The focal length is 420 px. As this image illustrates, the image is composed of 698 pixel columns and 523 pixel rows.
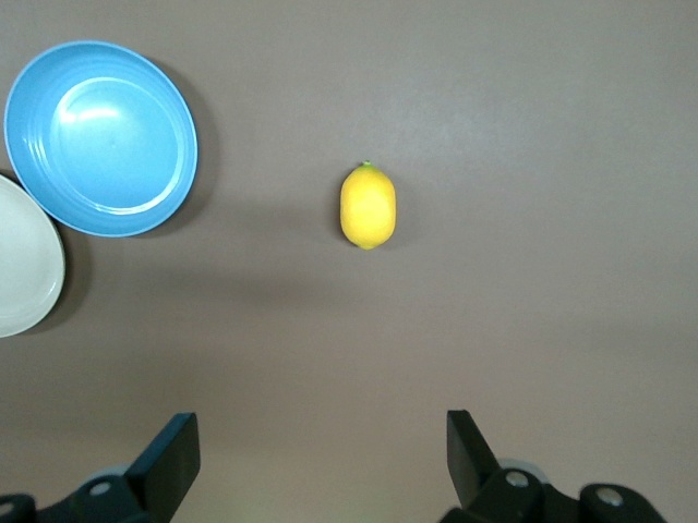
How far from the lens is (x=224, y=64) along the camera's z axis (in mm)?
444

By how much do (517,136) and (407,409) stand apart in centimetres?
35.4

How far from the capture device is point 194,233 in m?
0.48

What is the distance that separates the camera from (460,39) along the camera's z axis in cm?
44.2

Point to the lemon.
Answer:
[368, 204]

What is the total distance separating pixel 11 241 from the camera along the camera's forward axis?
47.3 cm

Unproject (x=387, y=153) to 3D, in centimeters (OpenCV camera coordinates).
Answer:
(4.0, -12.2, 46.7)

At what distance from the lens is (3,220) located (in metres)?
0.47

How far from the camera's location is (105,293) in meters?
0.50

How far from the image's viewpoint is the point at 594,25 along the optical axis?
0.44 m

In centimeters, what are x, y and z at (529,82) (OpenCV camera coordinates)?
(19.2, -19.6, 45.2)

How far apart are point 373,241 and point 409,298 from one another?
0.10 m

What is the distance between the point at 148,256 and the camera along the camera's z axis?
0.49 metres

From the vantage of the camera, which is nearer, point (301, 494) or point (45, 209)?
point (45, 209)

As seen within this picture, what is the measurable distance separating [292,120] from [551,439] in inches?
20.35

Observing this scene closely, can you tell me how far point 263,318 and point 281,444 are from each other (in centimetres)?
17.4

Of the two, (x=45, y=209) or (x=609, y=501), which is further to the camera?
(x=45, y=209)

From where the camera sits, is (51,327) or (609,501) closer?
(609,501)
